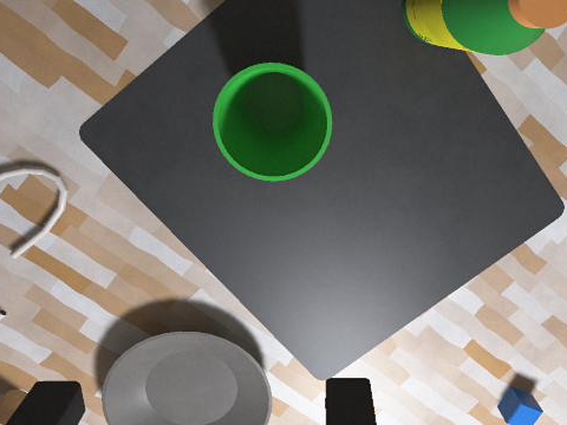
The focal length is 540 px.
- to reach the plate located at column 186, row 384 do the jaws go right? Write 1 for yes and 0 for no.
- 0
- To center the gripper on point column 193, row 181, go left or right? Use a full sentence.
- For alignment with point column 193, row 181, the direction of travel is left.
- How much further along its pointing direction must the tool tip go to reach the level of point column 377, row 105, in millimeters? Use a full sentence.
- The along-axis distance from the fingertips to point column 377, row 105 works out to 356 mm.
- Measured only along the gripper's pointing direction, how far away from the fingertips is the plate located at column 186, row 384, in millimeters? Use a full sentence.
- The plate located at column 186, row 384 lies ahead of the gripper tips, along the gripper axis, by 335 mm.
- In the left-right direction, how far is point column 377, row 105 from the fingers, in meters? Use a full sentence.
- The left/right displacement of point column 377, row 105 relative to the tool tip is 0.071 m right.
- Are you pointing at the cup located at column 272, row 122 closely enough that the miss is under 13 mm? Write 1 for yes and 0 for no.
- 0
